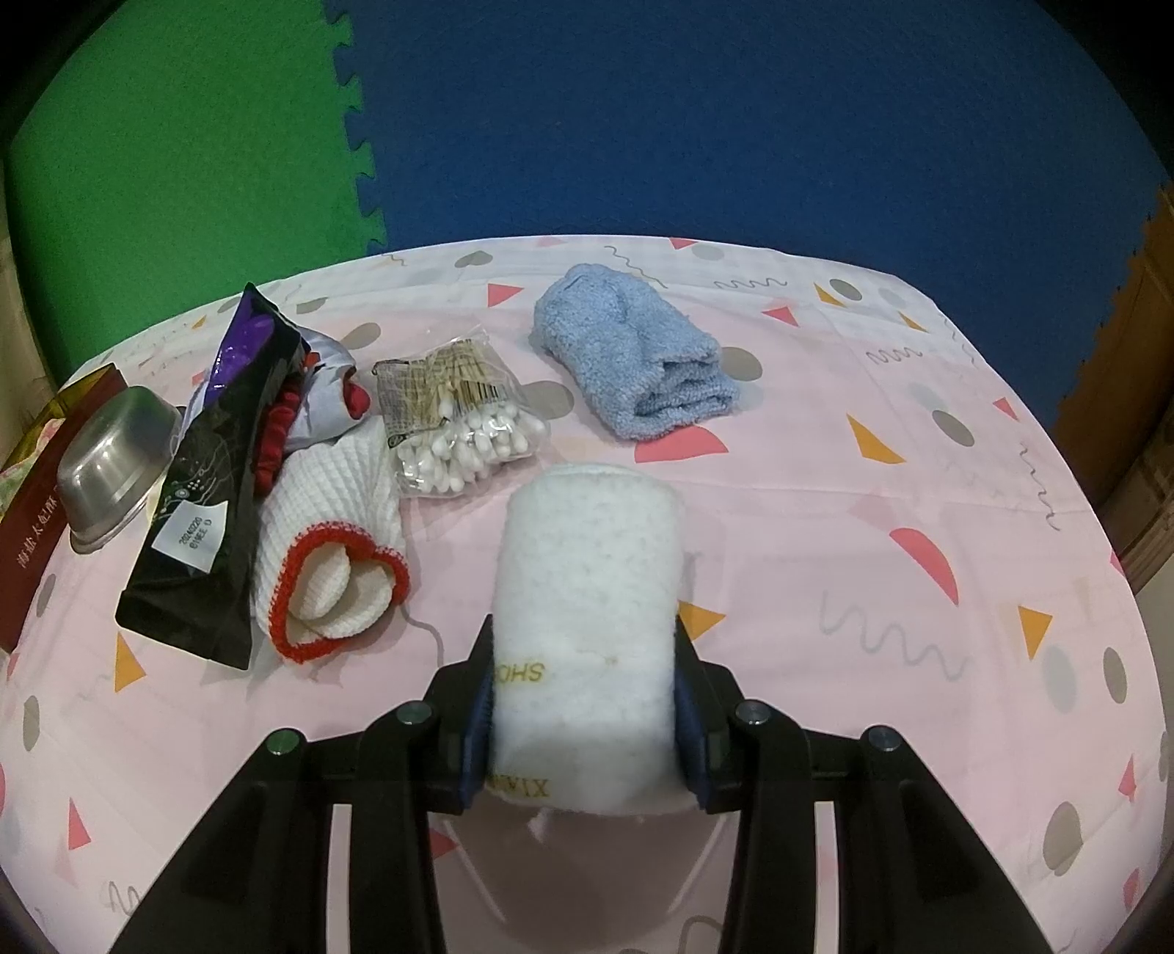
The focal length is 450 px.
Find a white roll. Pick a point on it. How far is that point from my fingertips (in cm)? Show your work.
Where the fingertips would meet: at (583, 632), depth: about 12.9 cm
White roll: at (593, 558), depth: about 9.8 cm
Ahead = object depth - fingertip depth = 9.8 - 12.9 = -3.1 cm
Right of the fingertips: about 0.2 cm
Down from the fingertips: about -2.6 cm
Distance = sqrt(ahead^2 + right^2 + down^2) = sqrt((-3.1)^2 + 0.2^2 + (-2.6)^2) = 4.1 cm
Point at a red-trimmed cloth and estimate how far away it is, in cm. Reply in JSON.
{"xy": [328, 568], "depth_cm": 10.9}
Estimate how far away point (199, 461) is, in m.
0.110
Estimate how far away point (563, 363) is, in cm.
21.0
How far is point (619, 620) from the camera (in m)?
0.092
